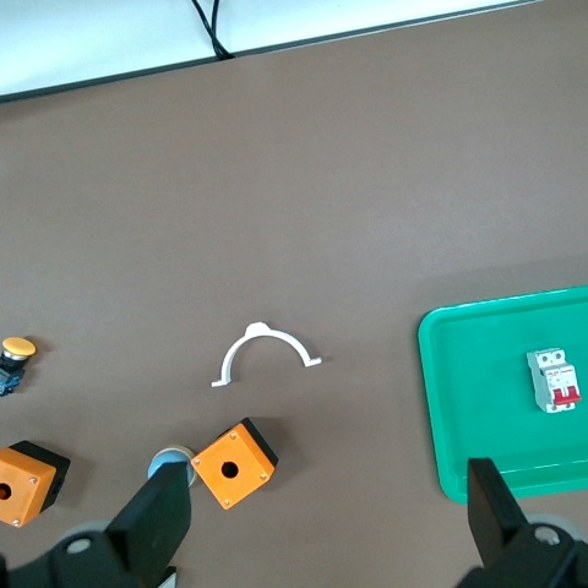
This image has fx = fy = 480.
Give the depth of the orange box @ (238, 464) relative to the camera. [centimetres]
The camera is 59.4 centimetres from the orange box @ (238, 464).
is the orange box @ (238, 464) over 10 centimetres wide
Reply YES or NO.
NO
